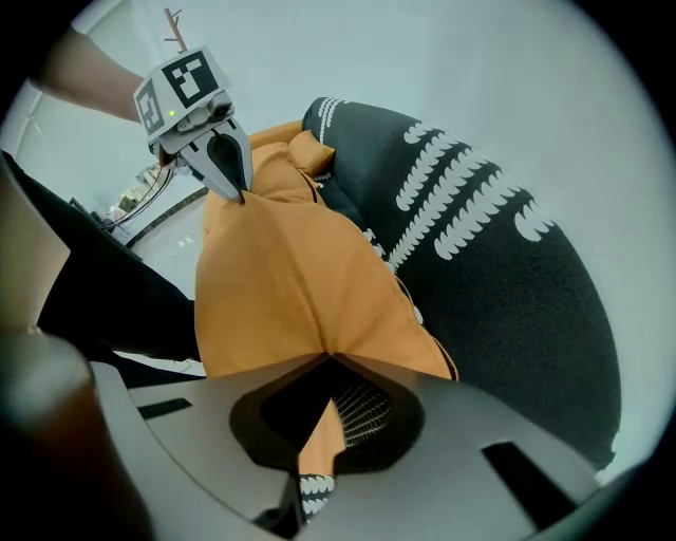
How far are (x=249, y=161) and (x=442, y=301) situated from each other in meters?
0.41

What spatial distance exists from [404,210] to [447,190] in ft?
0.37

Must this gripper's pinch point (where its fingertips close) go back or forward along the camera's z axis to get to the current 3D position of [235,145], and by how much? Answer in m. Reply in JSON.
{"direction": "forward", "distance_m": 0.050}

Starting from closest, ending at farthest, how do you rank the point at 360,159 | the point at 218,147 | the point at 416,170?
the point at 218,147 → the point at 416,170 → the point at 360,159

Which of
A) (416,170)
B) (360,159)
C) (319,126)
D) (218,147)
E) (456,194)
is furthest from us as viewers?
(319,126)

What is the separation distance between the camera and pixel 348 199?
51.1 cm

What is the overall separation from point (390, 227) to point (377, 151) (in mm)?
200

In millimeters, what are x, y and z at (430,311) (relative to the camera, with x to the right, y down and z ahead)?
(209, 87, 324)

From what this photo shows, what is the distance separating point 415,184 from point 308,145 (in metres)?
0.50

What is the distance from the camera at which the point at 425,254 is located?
0.31 meters

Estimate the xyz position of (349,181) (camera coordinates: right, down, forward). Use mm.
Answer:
(39, -302, 484)

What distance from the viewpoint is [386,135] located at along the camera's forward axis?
0.30 m

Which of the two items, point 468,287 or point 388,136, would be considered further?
point 388,136

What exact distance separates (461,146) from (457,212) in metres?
0.12

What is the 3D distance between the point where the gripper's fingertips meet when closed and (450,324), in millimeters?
298

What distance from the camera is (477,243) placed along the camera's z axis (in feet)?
0.67

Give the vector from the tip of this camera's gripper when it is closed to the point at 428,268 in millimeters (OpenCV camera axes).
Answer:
(200, -61, 205)

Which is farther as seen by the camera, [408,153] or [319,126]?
[319,126]

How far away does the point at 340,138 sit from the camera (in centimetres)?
45.3

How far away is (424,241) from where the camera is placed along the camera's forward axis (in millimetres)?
306

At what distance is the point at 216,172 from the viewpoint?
0.15m

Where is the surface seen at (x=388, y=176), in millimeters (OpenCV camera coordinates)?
(123, -232, 343)

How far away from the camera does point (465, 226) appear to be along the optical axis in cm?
21.8

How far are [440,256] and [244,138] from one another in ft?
1.25

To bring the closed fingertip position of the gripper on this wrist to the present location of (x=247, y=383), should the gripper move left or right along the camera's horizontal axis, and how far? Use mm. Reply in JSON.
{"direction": "left", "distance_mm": 32}

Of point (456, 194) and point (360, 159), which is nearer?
point (456, 194)

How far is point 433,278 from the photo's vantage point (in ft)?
0.99
